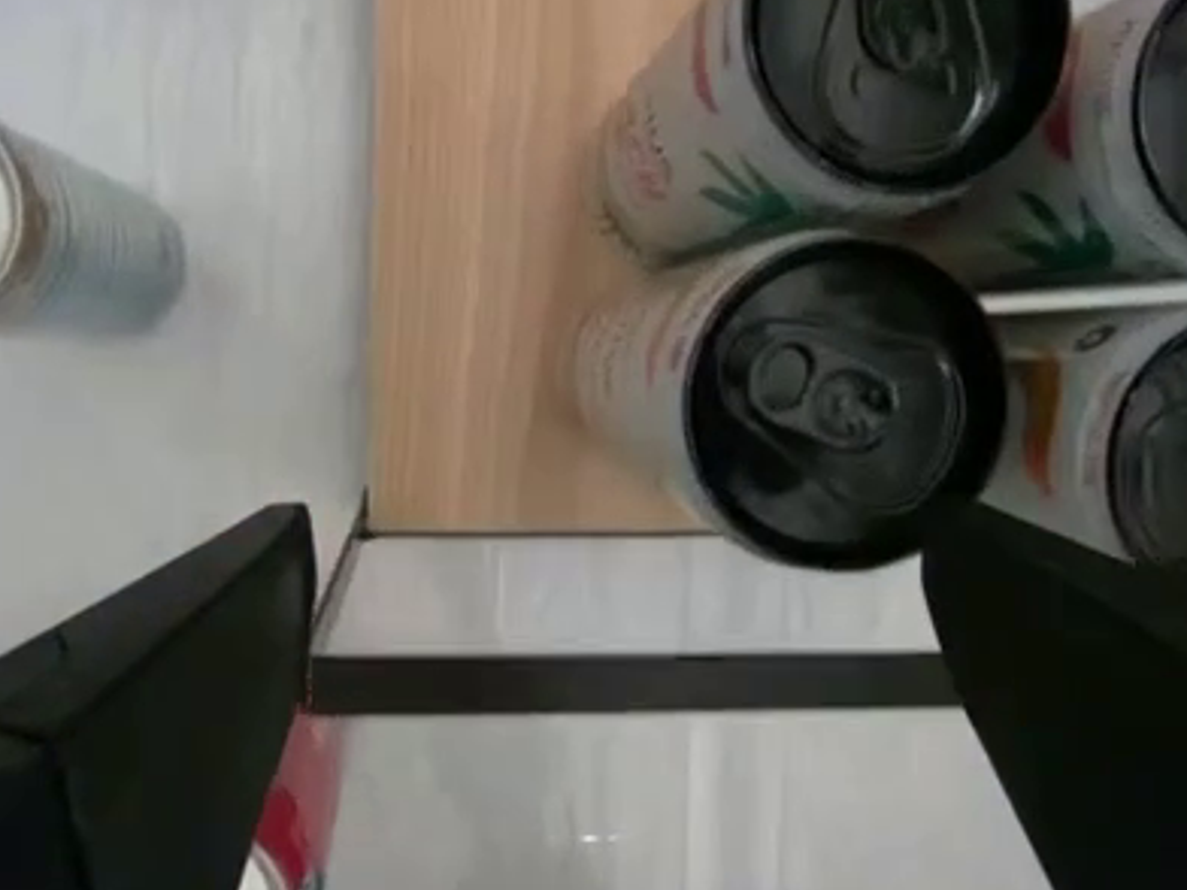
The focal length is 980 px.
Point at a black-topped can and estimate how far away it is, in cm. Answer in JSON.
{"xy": [788, 382], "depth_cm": 15.8}
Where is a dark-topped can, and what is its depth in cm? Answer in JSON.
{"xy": [843, 86], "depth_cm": 15.6}
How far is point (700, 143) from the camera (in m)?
0.179
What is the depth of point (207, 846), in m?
0.078
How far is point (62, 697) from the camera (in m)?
0.063
